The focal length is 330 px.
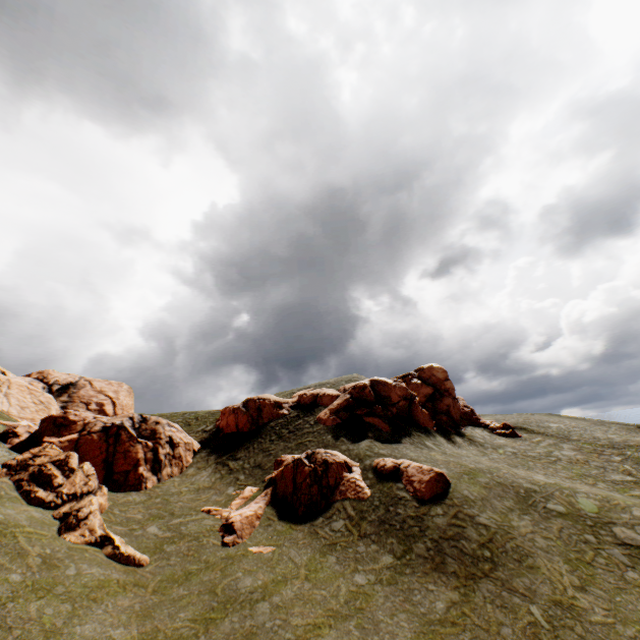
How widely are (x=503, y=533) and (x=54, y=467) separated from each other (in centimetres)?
2610

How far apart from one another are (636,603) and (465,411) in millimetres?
28130

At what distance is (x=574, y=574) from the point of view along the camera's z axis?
15494 millimetres

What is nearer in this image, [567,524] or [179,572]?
[179,572]

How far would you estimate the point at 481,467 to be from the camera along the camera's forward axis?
25.1 m

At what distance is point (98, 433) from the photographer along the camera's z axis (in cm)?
2631

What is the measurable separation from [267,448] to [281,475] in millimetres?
6224

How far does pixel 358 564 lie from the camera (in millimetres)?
16706

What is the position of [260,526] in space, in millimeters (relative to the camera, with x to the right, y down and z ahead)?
(-3676, 13041, 20258)

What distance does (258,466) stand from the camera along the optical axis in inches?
1096

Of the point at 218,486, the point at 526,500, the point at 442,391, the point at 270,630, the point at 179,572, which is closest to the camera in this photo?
the point at 270,630

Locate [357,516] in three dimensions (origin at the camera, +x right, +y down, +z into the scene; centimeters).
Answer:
(231, 1220, 1994)

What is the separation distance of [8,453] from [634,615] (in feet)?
120

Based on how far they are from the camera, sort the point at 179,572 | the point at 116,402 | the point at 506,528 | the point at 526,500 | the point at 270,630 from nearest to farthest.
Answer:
1. the point at 270,630
2. the point at 179,572
3. the point at 506,528
4. the point at 526,500
5. the point at 116,402

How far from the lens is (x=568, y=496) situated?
71.2 feet

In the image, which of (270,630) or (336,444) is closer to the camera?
(270,630)

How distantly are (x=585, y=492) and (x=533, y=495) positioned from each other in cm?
416

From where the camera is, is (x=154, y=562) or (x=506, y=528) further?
(x=506, y=528)

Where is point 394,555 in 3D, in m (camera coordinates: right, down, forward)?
(3.91, 12.49, 17.11)

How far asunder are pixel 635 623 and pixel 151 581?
2076 centimetres

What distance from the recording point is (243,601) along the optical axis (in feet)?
46.9

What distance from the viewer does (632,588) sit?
49.0 feet

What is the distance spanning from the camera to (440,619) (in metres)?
13.5
